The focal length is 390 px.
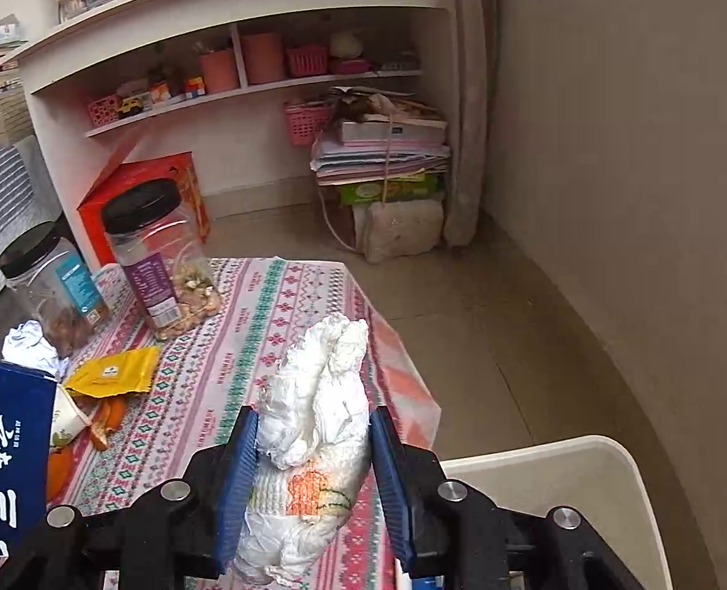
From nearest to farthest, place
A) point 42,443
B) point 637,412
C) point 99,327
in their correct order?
point 42,443 < point 99,327 < point 637,412

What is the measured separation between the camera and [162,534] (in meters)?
0.055

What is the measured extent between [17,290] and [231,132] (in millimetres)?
954

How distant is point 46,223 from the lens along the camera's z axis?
362 millimetres

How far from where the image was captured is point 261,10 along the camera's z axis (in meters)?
0.602

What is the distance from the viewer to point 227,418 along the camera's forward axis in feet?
1.055

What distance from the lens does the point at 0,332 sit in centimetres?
65.0

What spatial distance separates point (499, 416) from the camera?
617 mm

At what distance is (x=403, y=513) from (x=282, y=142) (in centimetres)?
126.3

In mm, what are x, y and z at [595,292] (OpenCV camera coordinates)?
(430, -12, 624)

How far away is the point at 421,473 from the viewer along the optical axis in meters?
0.085

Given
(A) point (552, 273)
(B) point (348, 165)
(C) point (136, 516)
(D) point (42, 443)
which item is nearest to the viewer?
(C) point (136, 516)

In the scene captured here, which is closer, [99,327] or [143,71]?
[99,327]

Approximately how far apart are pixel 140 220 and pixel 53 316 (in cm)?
18.7

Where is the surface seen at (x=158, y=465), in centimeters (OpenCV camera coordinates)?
(-18.0, 15.1, 28.5)

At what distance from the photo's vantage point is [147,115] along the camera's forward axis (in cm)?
86.9

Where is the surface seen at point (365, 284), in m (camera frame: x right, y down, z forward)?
(0.005, -0.024, 0.920)

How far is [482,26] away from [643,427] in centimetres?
82.1

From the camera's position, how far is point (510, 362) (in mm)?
710

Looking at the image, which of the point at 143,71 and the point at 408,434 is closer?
the point at 408,434

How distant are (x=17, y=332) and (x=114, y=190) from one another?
67.8 cm

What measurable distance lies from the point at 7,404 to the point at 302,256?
3.045 ft

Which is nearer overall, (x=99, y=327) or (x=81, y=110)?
(x=99, y=327)
